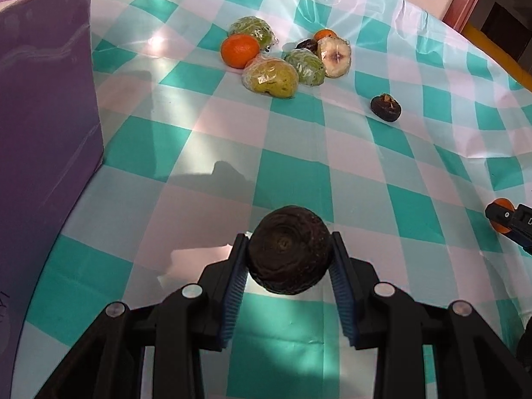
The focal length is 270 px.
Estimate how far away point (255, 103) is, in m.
0.25
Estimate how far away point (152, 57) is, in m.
0.26
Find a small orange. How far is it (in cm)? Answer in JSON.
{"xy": [325, 34], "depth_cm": 35.2}
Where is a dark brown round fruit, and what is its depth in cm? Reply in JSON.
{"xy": [289, 249], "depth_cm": 10.7}
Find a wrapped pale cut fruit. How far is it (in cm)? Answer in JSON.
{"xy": [335, 56], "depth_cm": 34.5}
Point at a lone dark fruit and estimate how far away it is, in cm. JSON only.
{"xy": [386, 107], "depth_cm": 31.1}
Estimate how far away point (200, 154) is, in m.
0.18
